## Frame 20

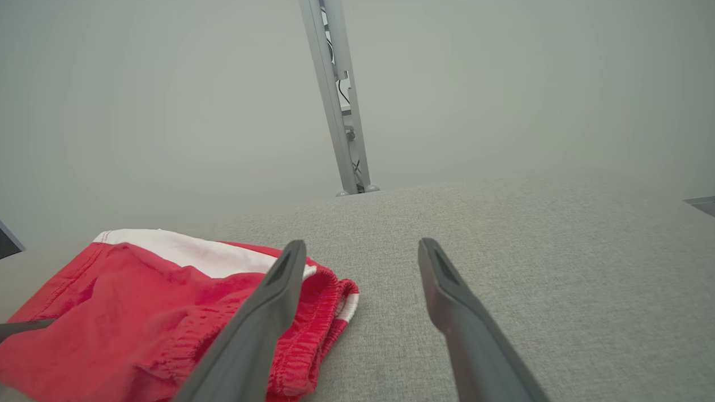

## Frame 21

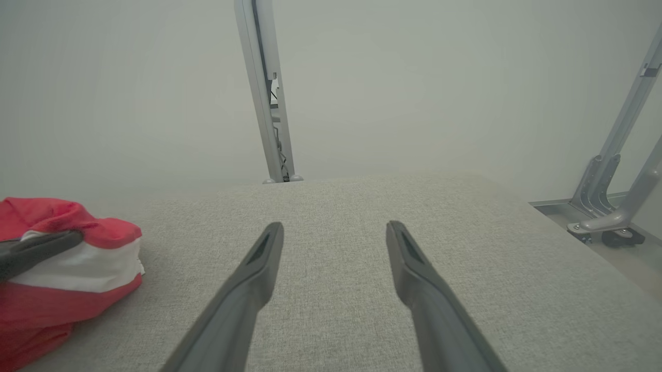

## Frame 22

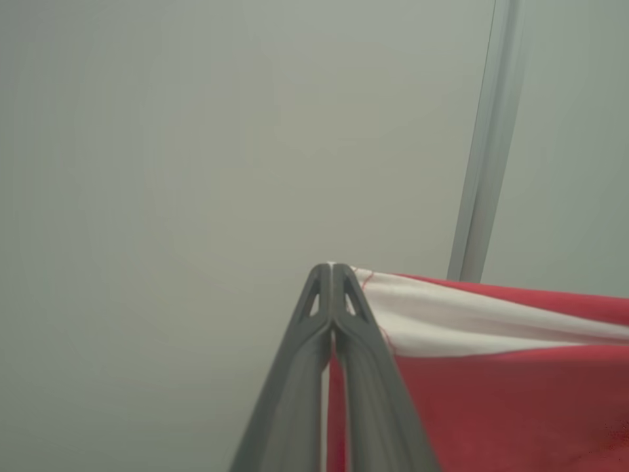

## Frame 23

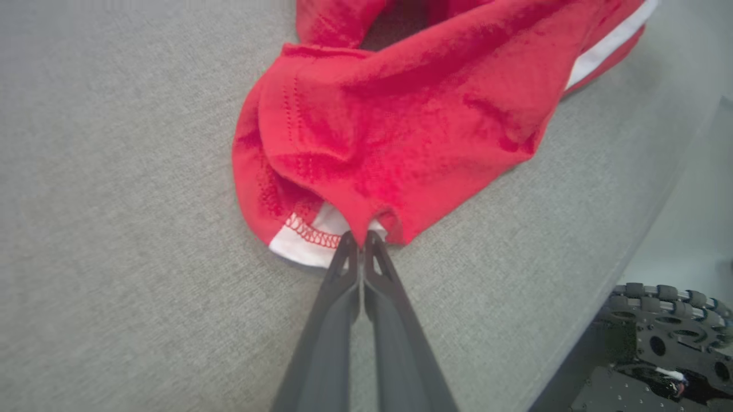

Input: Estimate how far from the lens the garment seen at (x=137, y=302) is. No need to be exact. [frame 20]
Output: 22 centimeters
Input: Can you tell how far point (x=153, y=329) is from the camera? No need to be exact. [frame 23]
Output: 10 centimeters
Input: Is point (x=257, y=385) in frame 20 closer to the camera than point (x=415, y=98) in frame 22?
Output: yep
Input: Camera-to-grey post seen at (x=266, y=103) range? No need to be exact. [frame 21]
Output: 63 centimeters
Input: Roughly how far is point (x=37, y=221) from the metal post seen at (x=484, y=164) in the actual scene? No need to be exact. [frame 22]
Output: 60 centimeters
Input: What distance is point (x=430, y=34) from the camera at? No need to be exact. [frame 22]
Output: 43 centimeters
